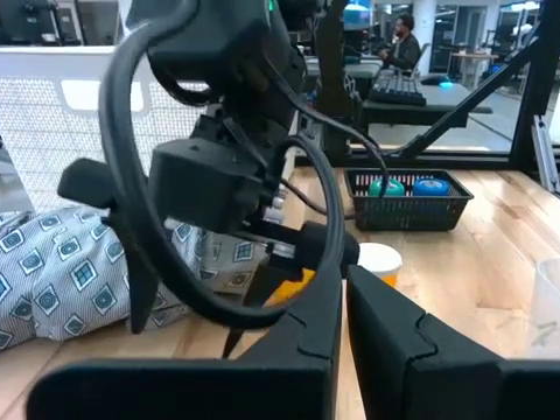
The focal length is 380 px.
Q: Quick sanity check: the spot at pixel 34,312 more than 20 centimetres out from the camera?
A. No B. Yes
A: B
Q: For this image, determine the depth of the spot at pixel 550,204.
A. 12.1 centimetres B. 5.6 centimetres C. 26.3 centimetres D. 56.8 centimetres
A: D
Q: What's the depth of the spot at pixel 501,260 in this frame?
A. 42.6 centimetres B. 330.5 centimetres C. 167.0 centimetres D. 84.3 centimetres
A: A
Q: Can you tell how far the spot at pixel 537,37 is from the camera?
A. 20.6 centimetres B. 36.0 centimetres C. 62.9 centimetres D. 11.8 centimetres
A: C
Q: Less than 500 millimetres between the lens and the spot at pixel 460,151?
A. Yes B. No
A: B
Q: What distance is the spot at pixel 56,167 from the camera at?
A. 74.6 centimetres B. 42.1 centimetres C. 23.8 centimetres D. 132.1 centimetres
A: B
